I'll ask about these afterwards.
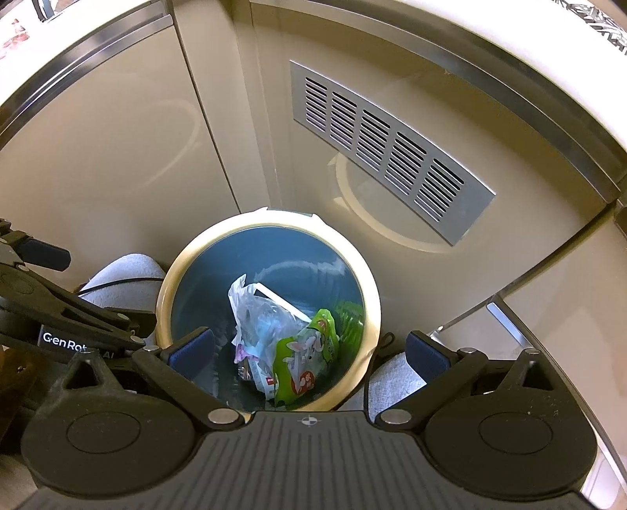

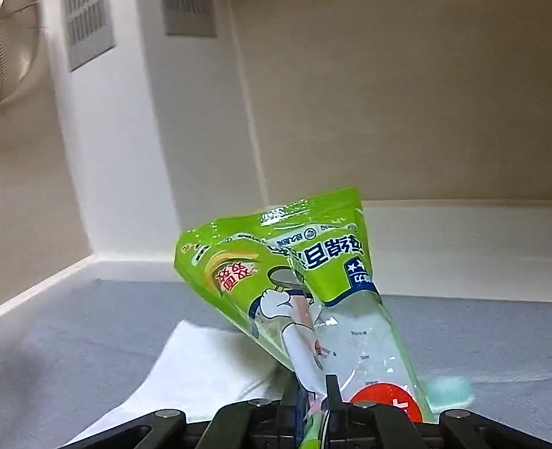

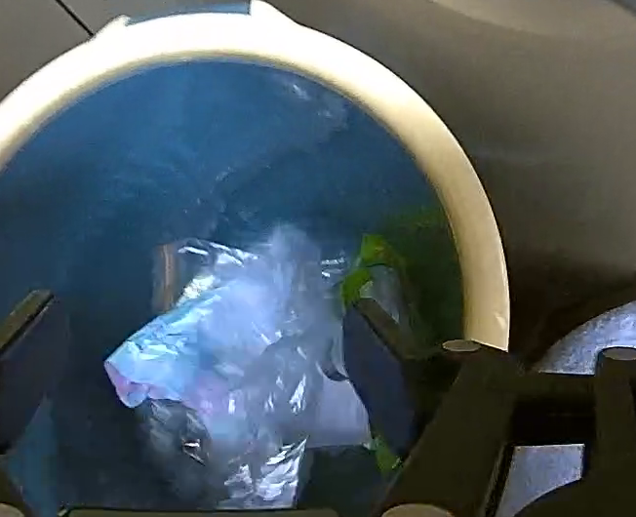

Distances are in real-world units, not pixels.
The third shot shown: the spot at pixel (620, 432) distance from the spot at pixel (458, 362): 1 inch
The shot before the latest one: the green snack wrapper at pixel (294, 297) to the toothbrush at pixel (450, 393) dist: 4 inches
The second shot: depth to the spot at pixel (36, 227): 16 inches
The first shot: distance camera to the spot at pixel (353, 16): 6 inches
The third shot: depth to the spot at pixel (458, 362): 4 inches
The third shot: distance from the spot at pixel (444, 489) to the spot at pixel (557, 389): 1 inch
